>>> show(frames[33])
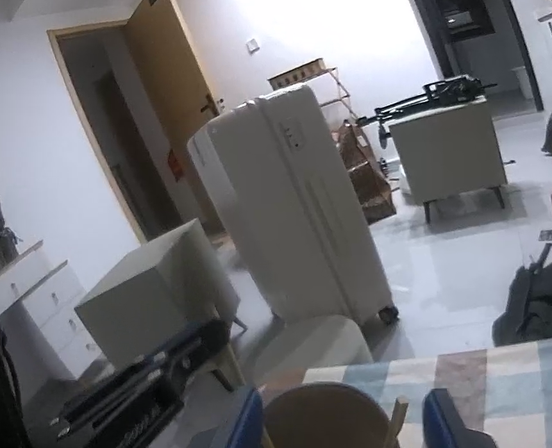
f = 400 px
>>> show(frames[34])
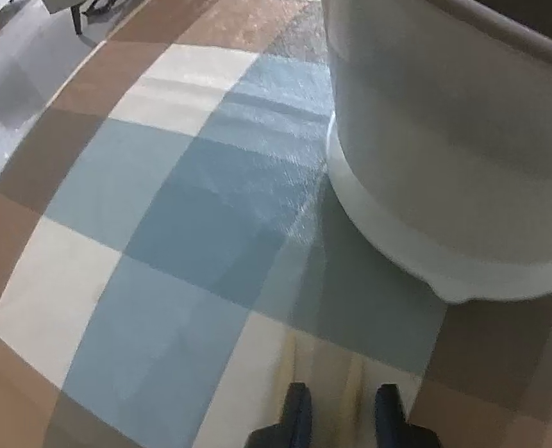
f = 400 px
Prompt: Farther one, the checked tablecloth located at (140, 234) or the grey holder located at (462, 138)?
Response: The checked tablecloth is the more distant one.

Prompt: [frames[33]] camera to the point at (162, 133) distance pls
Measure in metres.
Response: The point at (162, 133) sits about 3.40 m away.

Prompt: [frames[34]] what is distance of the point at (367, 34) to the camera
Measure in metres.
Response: Depth: 0.07 m.

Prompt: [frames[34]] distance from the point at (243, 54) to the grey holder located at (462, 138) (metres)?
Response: Best guess: 0.16 m.

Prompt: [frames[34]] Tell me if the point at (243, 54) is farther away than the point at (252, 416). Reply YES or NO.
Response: YES

